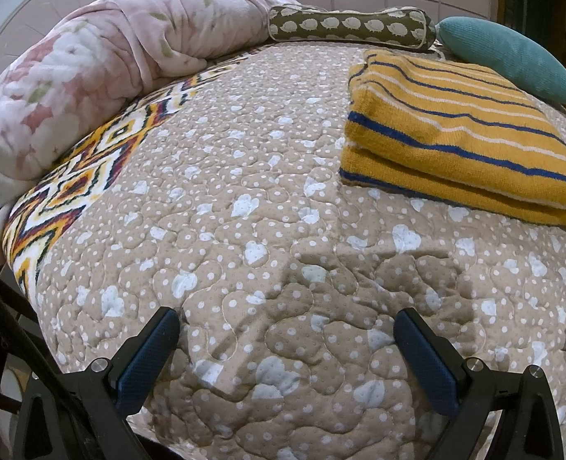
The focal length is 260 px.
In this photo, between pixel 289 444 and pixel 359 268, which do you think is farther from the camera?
pixel 359 268

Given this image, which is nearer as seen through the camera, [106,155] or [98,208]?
[98,208]

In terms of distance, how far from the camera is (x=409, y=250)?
0.435 ft

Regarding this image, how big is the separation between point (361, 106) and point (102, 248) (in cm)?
19.3

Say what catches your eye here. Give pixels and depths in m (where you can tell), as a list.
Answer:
- hedgehog-print bolster (352, 27): 0.455 m
- pink floral blanket (67, 82)
- beige quilted bedspread (249, 215): 0.161 m

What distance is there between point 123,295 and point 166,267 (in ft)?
0.110

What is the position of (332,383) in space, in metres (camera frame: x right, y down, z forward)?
(0.021, 0.065, 0.092)

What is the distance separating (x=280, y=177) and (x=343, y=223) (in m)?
0.061

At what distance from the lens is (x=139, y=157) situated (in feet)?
0.758

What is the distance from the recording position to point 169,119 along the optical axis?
288 mm

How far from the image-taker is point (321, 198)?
16.6cm

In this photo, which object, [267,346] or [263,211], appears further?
[263,211]

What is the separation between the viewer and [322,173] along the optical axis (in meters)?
0.182

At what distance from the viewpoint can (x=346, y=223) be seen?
150 millimetres

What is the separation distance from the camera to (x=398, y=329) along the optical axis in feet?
0.332

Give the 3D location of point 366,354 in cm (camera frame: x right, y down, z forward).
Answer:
(3.7, 5.5, 9.9)

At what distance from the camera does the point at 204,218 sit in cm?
16.2

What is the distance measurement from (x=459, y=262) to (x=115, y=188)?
0.894 ft
